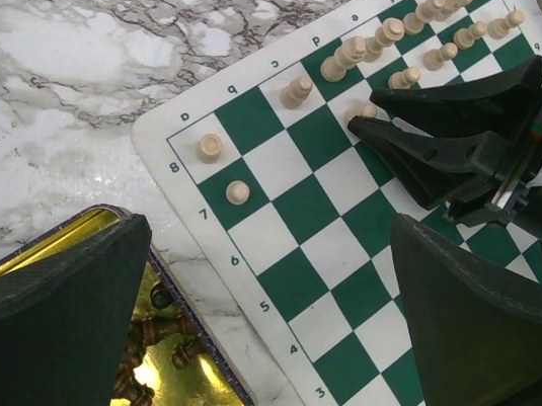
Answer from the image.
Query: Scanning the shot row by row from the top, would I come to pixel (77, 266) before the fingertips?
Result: No.
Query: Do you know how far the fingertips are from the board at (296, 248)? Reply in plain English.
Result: Distance from the fingertips to the board: 6.4 inches.
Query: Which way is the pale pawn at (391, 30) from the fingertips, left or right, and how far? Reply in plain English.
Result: Compared with the fingertips, the pale pawn at (391, 30) sits off to the side by 3.0 inches to the right.
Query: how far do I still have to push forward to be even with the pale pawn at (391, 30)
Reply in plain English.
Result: In the gripper's forward direction, the gap from the tips to the pale pawn at (391, 30) measures 6.8 inches.
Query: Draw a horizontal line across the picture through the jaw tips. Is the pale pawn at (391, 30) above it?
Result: Yes.
